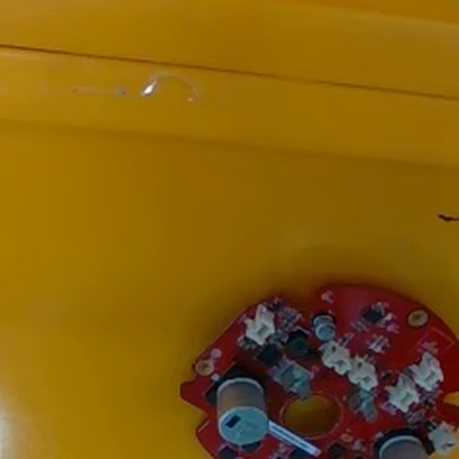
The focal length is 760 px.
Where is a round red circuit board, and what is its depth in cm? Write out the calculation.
Pixel: (376, 363)
Opposite edges: (193, 379), (444, 397)
Size in pixels = √((444 - 193)² + (397 - 379)²) = 252 px
True size ≈ 8.4 cm
Depth = focal length × true size / size in pixels = 760 × 8.4 / 252 = 25.3 cm
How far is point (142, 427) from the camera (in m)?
0.265
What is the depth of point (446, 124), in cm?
16.3
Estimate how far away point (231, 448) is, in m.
0.265
